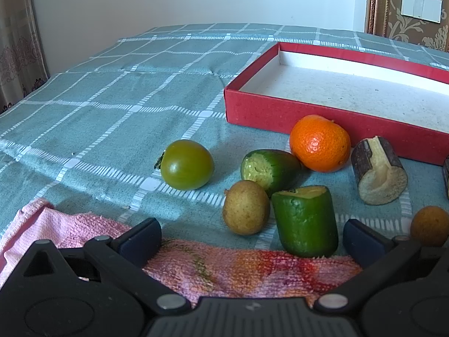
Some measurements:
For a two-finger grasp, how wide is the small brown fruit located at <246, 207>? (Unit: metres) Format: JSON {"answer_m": 0.025}
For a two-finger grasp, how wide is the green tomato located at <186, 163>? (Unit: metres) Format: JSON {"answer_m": 0.035}
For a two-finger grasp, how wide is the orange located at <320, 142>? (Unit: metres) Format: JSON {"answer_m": 0.044}
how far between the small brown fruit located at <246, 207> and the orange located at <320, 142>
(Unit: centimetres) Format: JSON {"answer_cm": 6.7}
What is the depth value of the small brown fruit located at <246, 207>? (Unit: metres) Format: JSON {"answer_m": 0.142}
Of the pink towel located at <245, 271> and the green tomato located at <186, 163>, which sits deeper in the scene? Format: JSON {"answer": "green tomato"}
